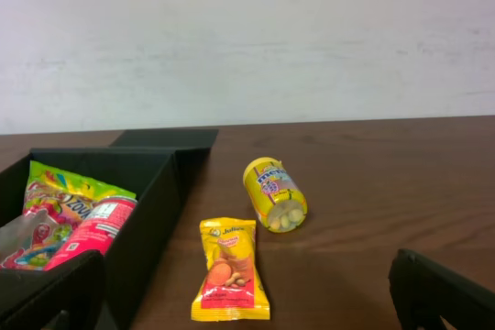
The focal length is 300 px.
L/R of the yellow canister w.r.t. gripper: right
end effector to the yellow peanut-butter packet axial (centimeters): 10.8
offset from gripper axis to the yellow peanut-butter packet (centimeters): left by 1.1; down by 13.6
